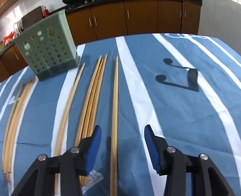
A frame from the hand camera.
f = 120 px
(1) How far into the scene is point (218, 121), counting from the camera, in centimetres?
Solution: 12.7 cm
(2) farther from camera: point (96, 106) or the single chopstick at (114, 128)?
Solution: point (96, 106)
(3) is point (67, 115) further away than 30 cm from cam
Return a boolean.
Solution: false
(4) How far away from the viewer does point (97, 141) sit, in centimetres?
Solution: 10.4 cm
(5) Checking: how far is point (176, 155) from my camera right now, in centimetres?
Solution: 6.7 cm
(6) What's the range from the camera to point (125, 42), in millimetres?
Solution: 319 mm
